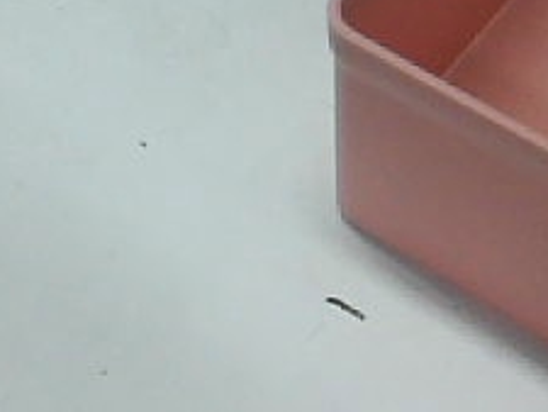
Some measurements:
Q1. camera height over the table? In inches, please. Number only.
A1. 14.3

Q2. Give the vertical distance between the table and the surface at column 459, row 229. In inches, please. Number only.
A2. 1.6

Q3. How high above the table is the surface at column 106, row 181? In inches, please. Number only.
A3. 0.0

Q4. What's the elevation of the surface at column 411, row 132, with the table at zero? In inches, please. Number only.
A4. 3.0

